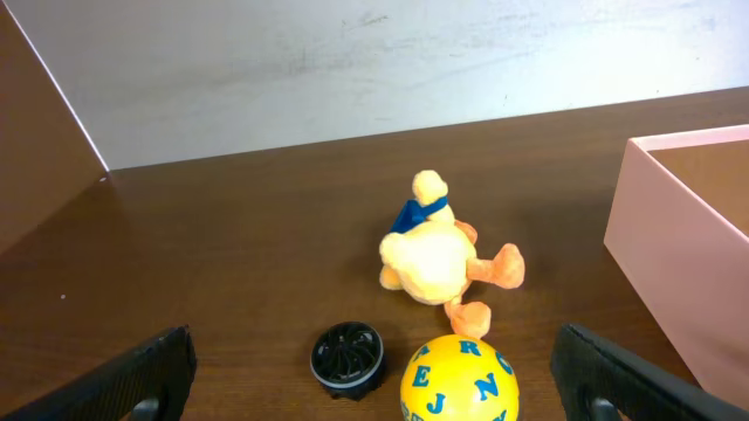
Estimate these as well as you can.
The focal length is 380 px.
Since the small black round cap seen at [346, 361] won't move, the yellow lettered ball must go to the left in the image to meet it.
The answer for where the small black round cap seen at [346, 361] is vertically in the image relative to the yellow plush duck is down.
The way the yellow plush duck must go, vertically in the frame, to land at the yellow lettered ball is down.
